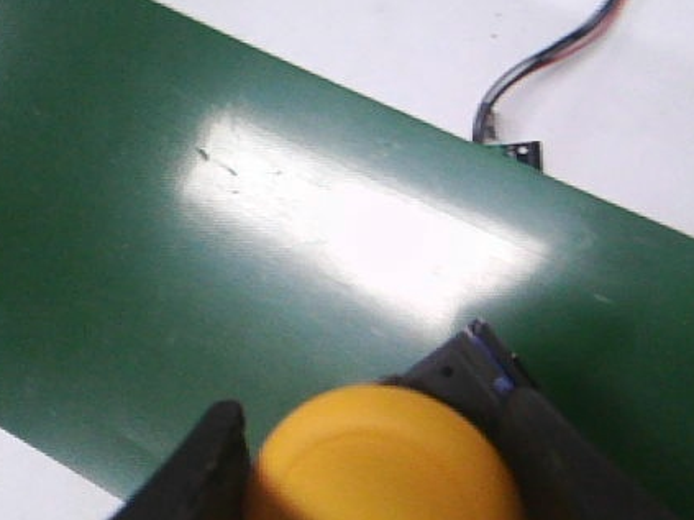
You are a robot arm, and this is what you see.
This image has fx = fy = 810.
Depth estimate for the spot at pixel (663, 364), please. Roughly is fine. 226 millimetres
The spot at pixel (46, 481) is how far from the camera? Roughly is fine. 339 millimetres
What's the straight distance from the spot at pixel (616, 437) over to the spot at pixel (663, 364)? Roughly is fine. 24 millimetres
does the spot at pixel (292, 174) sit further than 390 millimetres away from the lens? No
